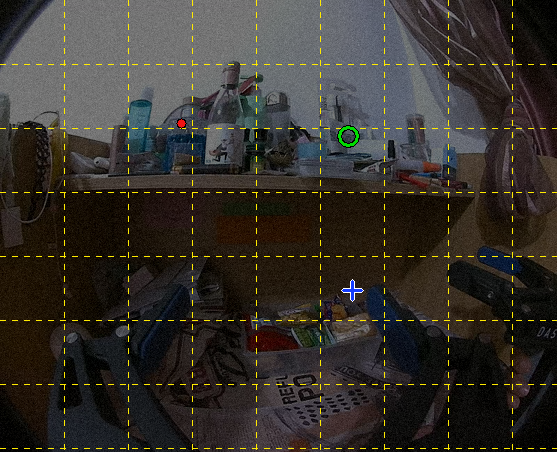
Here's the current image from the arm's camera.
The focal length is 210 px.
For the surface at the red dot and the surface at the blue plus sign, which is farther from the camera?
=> The surface at the blue plus sign
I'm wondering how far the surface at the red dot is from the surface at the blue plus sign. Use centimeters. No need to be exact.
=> About 55 centimeters
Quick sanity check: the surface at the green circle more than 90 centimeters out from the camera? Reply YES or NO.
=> NO
